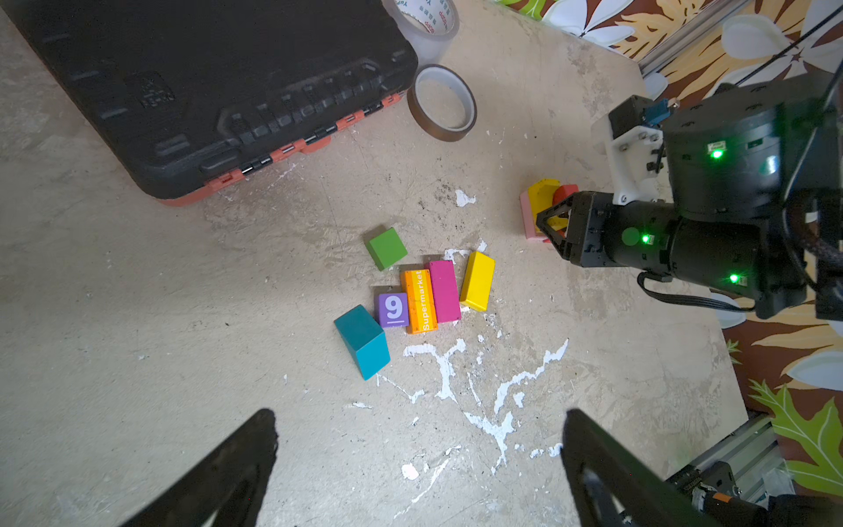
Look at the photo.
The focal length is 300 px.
Before I do anything, I need to know how wide the green cube located at column 387, row 248 is. (in cm) Number only. 3.3
Please tell me whether the green cube located at column 387, row 248 or the pink block located at column 527, row 218 is farther from the camera. pink block
Distance, the pink block located at column 527, row 218 to the green cube located at column 387, row 248? (in cm) Number only. 20.5
